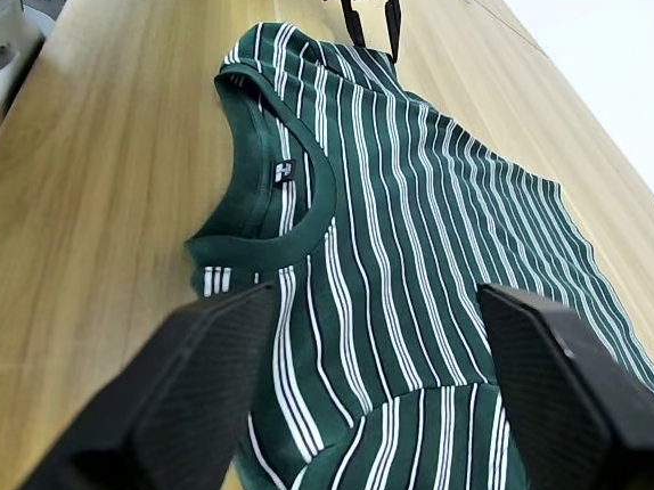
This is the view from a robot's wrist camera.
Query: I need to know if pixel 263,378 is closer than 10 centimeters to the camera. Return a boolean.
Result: False
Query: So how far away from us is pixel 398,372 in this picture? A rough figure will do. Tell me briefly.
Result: Maybe 19 centimeters.
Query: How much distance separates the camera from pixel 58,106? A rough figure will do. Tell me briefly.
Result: Close to 18 centimeters.
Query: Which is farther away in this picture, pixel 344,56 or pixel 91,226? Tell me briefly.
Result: Pixel 344,56, I'd say.
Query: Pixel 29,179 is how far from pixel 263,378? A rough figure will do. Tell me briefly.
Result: Looks like 13 centimeters.
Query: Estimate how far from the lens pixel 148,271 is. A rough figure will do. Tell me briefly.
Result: 16 centimeters.
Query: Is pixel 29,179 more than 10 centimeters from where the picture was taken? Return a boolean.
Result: True
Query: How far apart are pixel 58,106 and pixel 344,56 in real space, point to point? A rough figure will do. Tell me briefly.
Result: About 26 centimeters apart.
